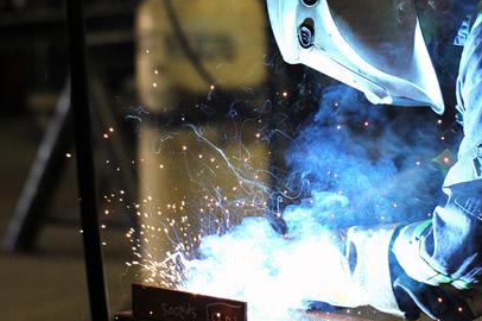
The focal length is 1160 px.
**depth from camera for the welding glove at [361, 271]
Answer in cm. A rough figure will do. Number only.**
198

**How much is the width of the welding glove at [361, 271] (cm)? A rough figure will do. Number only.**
16

